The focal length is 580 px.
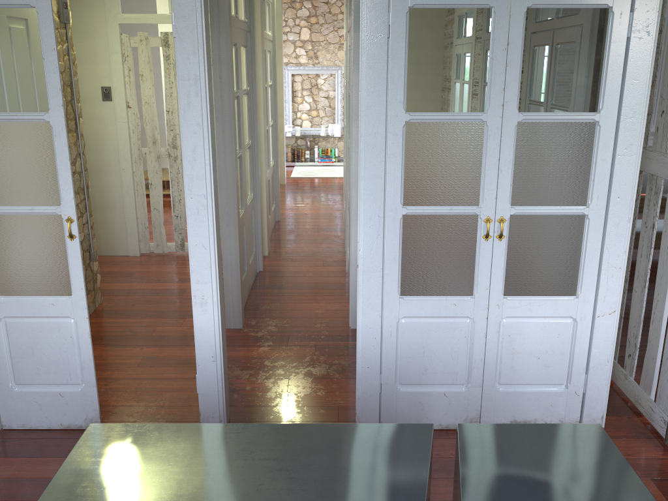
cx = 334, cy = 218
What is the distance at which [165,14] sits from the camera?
514 centimetres

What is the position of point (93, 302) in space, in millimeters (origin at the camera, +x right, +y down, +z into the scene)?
(-1837, 643, 4414)

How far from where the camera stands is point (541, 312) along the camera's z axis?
2.81 m

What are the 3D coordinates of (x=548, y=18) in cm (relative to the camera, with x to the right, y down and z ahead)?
(92, -86, 248)

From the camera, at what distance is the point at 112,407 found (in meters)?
3.18

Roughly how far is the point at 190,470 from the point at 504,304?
169 cm

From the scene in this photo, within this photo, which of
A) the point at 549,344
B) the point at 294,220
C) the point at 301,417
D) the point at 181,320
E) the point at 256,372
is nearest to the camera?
the point at 549,344

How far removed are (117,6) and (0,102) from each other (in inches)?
114

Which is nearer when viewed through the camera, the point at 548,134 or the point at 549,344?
the point at 548,134

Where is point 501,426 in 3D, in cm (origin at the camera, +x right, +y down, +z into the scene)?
(56, 69, 192)

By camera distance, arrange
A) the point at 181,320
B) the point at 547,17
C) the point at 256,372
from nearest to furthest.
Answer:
the point at 547,17 → the point at 256,372 → the point at 181,320

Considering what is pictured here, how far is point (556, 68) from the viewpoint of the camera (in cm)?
254

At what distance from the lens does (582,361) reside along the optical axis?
288 cm

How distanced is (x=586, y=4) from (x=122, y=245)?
15.3 ft

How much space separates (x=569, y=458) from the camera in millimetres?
1767

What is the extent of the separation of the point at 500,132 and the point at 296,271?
3021mm

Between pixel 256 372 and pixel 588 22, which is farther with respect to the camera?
pixel 256 372

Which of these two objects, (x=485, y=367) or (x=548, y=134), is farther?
(x=485, y=367)

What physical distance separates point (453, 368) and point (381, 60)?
1.55m

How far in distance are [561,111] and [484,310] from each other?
100 cm

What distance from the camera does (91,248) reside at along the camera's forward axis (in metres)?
4.35

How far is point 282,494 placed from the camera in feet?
5.31

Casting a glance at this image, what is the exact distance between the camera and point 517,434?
1882mm
